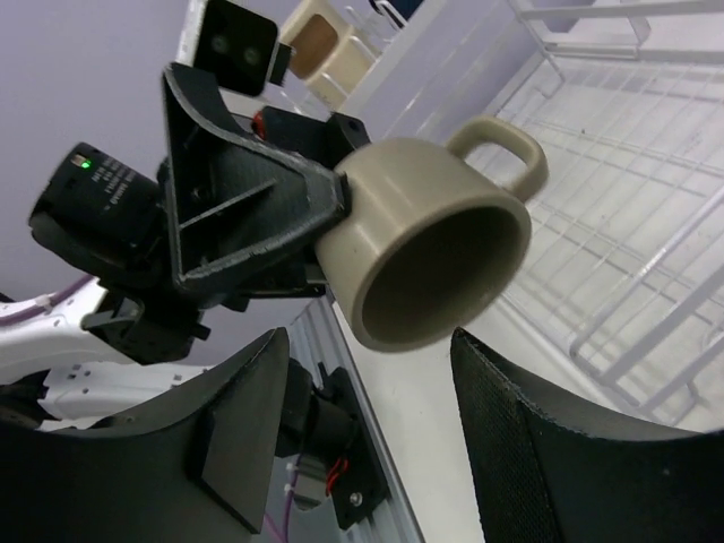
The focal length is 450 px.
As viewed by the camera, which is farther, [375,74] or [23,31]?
[23,31]

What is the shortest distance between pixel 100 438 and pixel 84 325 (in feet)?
1.043

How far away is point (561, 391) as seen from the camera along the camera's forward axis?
9.5 cm

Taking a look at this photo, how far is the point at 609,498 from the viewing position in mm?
59

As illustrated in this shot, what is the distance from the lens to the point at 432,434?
17.66 inches

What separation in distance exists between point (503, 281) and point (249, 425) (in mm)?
96

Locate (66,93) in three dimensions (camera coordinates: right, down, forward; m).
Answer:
(-0.366, -0.222, 0.527)

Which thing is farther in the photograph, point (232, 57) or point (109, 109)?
point (109, 109)

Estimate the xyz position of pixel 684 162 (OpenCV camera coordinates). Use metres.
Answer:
(0.279, -0.103, 0.391)

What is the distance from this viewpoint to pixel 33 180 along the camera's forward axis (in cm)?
55.6

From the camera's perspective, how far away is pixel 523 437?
9.1 centimetres

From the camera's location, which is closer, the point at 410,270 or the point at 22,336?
the point at 410,270

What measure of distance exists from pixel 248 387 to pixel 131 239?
17.6 cm

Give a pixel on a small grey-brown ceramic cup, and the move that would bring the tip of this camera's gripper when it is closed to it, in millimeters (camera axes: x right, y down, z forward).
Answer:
(437, 243), offset (26, -31, 15)

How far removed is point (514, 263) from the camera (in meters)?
0.152

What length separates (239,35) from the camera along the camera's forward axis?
22.8 cm

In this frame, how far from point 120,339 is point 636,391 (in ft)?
1.230

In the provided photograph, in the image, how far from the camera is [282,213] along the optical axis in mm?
147
